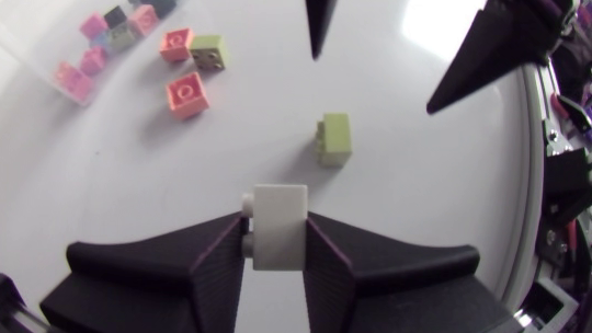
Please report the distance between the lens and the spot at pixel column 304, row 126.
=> The spot at pixel column 304, row 126 sits about 0.210 m away.
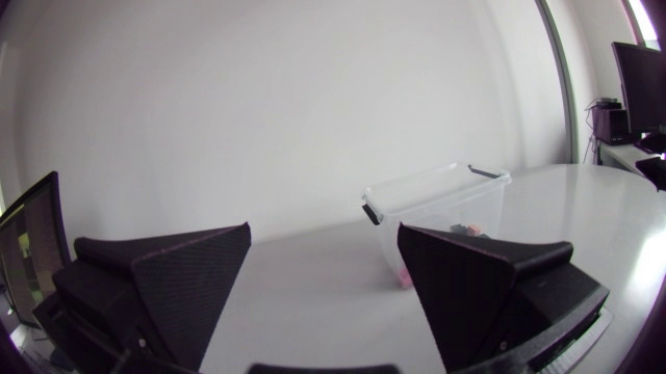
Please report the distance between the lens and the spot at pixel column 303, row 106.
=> The spot at pixel column 303, row 106 sits about 0.723 m away.
